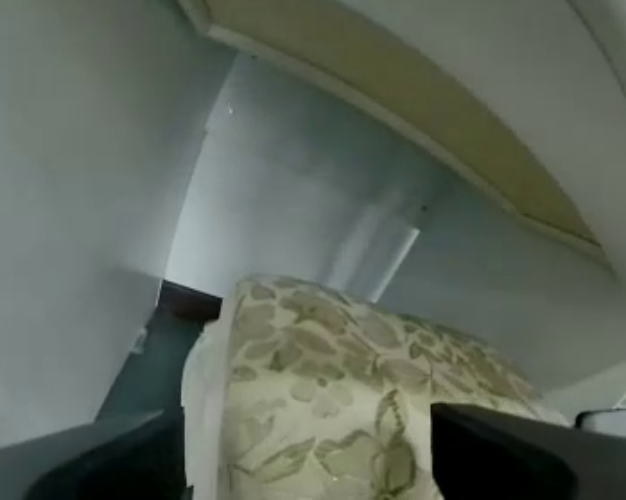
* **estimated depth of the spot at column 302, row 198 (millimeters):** 642
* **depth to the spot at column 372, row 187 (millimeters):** 648
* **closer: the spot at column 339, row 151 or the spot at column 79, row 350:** spot at column 79, row 350
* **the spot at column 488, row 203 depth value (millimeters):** 535
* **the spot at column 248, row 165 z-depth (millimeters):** 594
